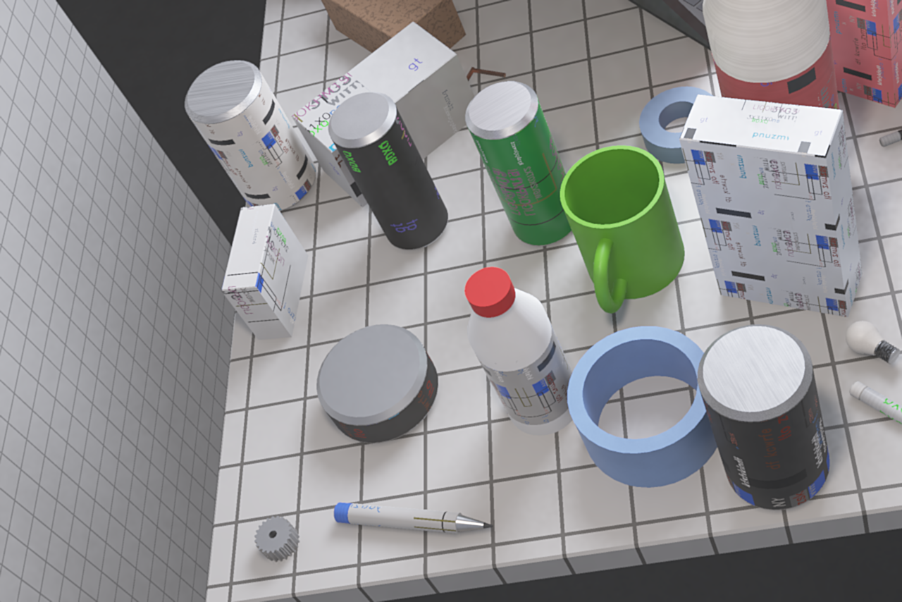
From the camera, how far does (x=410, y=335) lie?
1000 millimetres

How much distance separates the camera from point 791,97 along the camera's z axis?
89.1 cm

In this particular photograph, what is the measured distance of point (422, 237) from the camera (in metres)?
1.076

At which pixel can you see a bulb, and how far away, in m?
(870, 342), 0.902 m

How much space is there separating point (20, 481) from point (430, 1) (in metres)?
0.648

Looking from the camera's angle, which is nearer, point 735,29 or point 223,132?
point 735,29

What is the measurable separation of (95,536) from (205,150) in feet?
4.172

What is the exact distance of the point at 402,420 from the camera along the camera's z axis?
0.977 metres

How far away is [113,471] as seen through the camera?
1.589 m

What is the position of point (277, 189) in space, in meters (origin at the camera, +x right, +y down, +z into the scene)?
(-0.143, -0.092, 1.137)

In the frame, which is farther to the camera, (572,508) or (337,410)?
(337,410)

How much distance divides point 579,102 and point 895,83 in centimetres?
25.0

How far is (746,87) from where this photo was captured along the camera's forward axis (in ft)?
2.922

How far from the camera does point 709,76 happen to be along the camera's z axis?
1101mm

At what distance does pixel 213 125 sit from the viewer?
1.073m

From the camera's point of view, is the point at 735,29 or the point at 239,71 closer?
the point at 735,29

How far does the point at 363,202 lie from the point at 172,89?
1777 mm

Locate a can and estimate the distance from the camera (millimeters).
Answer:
(765, 415), 780 millimeters

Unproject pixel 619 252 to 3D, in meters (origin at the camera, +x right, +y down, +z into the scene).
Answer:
(0.117, -0.033, 0.956)
